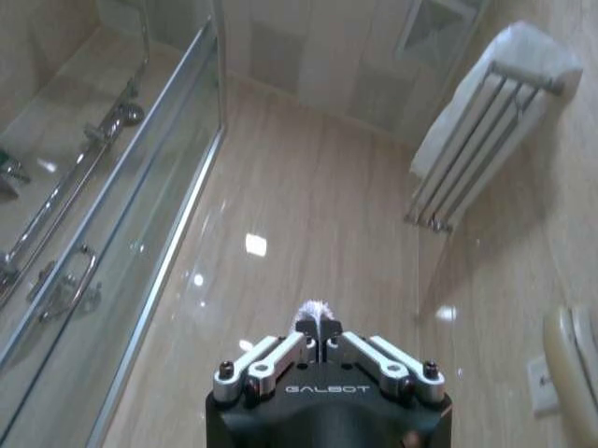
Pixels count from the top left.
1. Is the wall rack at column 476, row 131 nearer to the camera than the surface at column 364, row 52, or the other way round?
The wall rack at column 476, row 131 is closer to the camera.
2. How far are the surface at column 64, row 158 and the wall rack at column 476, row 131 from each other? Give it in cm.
Straight line: 165.2cm.
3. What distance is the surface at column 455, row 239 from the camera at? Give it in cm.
Depth: 119.5cm.
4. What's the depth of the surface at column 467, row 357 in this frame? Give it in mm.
About 971mm from the camera.
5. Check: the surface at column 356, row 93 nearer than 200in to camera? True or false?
true
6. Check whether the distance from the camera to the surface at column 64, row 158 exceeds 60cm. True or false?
true
